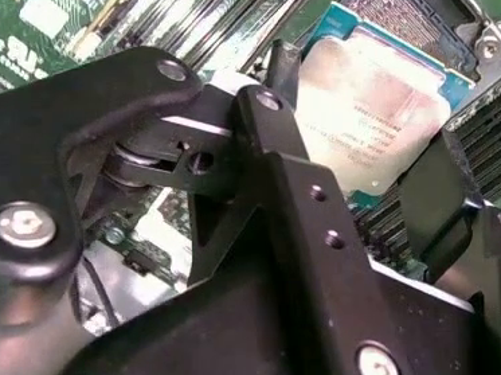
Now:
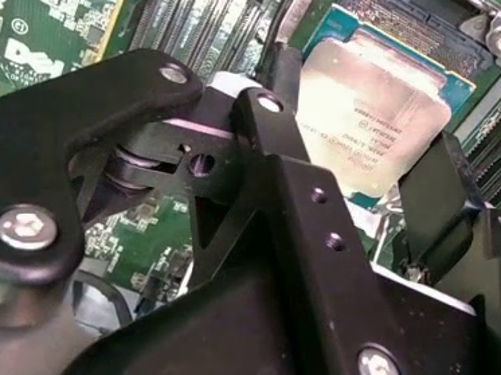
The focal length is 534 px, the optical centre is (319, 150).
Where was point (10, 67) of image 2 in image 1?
out of view
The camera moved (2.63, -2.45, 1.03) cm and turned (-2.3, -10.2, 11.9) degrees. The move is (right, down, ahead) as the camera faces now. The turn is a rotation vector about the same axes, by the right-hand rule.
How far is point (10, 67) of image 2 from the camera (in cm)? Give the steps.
Same point in image 1: out of view, so can't triangulate
Estimated depth ~ 18.1 cm
